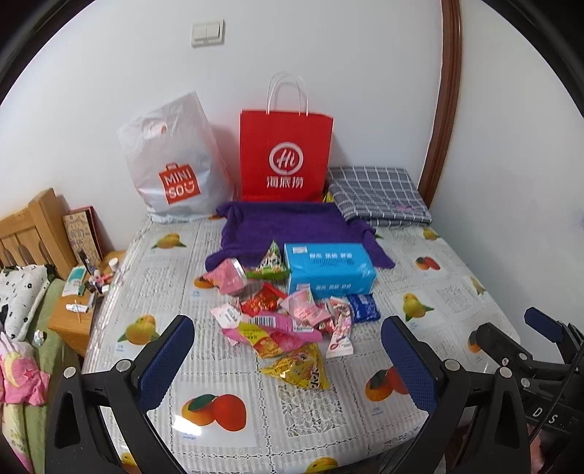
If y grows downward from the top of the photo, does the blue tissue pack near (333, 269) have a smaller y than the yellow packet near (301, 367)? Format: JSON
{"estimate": "yes"}
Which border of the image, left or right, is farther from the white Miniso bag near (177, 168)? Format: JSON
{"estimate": "right"}
